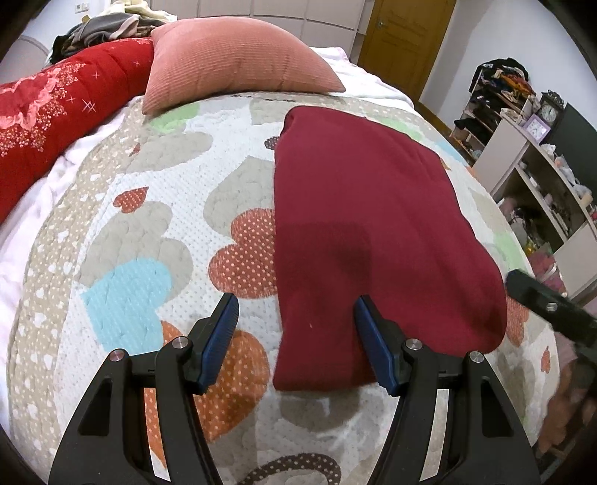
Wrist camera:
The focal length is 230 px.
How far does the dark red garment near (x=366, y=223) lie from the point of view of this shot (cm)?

Estimated at 14.5 cm.

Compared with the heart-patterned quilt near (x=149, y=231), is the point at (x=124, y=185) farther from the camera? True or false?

True.

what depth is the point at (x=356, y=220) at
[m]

Close to 0.146 m.

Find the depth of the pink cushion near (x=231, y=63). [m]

I'd estimate 0.300 m.

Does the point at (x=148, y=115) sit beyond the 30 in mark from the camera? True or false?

False.

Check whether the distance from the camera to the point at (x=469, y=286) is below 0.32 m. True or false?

True.

